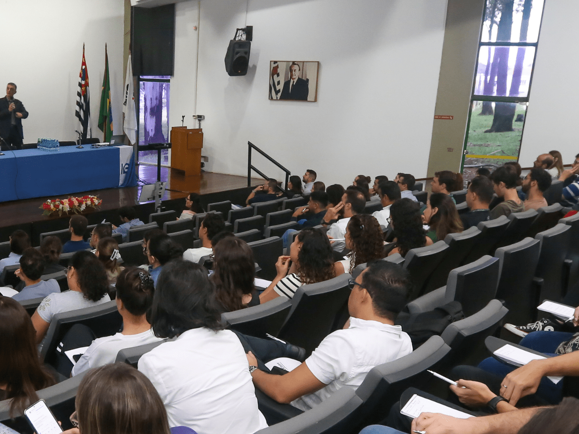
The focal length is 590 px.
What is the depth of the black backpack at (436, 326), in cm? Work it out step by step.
Opposite edges: (408, 334), (460, 304)
True span ≈ 28.0 cm
Apparent span = √((460 - 408)² + (334 - 304)²) = 60 px
Distance from the camera = focal length × true span / apparent span = 590 × 28.0 / 60 = 275.3 cm
